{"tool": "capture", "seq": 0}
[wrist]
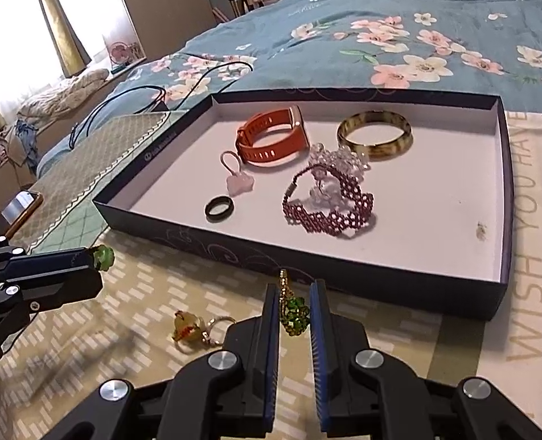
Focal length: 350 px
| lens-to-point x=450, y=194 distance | 0.209 m. |
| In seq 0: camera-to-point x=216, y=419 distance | 0.068 m. |
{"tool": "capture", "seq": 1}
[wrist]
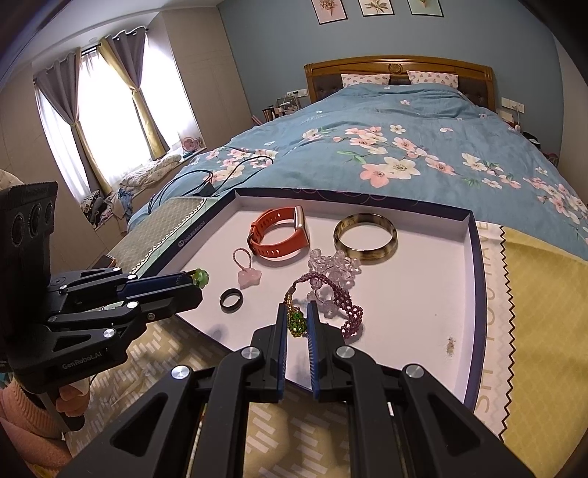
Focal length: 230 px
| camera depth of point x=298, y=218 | 0.219 m. |
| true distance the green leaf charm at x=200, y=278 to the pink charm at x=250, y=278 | 0.055 m. |
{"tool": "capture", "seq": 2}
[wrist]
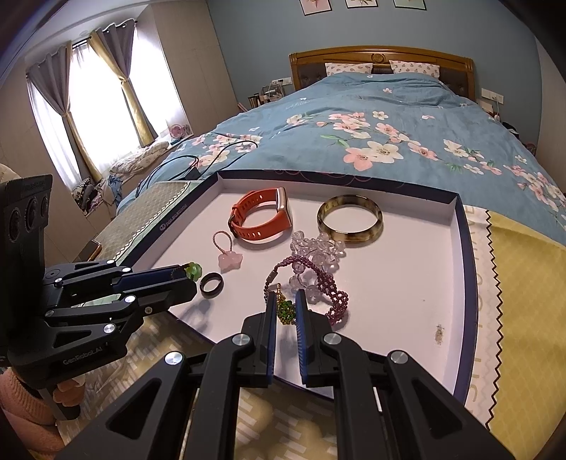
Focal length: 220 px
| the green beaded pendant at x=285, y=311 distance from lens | 0.130 m. |
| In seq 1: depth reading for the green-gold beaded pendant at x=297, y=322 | 0.130 m. |
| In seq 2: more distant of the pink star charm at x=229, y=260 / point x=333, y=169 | Point x=333, y=169. |
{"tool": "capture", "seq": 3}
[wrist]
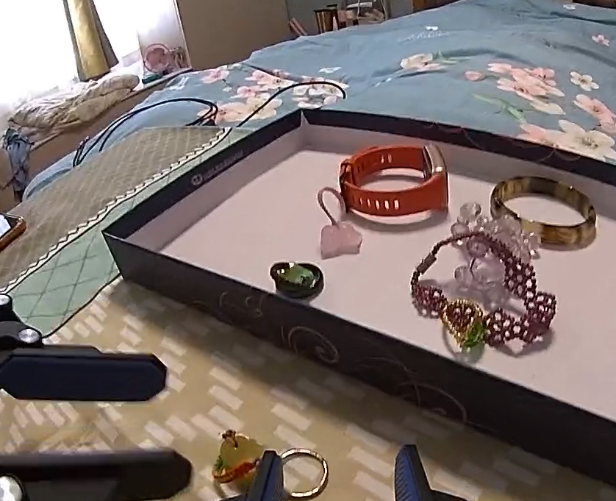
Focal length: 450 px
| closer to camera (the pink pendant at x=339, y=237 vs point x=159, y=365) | Point x=159, y=365. |
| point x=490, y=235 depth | 0.183 m. |
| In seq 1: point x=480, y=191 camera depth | 0.347 m. |
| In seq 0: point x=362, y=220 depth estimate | 0.210 m. |
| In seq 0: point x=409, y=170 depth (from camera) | 0.237 m. |
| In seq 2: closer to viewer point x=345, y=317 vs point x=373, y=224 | Point x=345, y=317. |
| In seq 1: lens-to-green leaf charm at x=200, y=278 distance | 0.157 m. |
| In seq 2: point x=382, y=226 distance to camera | 0.180 m. |
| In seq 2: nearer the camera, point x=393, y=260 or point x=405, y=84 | Point x=393, y=260. |
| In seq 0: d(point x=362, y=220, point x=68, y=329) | 0.218 m. |
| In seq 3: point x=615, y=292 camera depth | 0.178 m. |
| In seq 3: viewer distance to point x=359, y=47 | 1.139 m. |
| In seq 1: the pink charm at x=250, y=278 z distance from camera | 0.204 m. |
